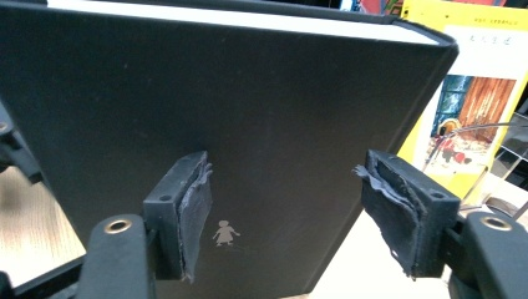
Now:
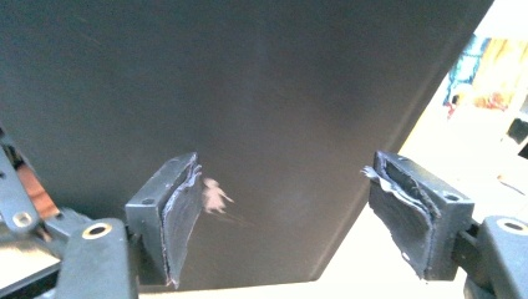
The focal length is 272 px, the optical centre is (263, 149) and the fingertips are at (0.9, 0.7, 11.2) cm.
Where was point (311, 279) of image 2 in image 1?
[305, 292]
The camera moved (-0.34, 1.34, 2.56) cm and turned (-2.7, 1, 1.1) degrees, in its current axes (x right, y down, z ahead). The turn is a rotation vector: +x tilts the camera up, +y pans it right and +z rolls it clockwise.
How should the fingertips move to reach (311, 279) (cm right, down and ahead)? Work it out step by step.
In image 1: (305, 292)
Lens distortion: small
Without the rotation = (305, 292) rotated by (2.7, -1, -1.1) degrees = (302, 275)
Shift in x = 302 - 311 = -9 px, too small to triangulate
Estimated depth ~ 20.1 cm
Right of the camera = (x - centre x) * depth / focal length = (311 - 263) * 20.1 / 272 = 3.5 cm
Down from the camera = (y - centre y) * depth / focal length = (279 - 149) * 20.1 / 272 = 9.6 cm
From the fingertips = (right, down, depth) - fingertips = (3.5, 9.6, 20.1) - (0.9, 0.7, 11.2) = (2.6, 8.9, 8.9) cm
Between the fingers? no
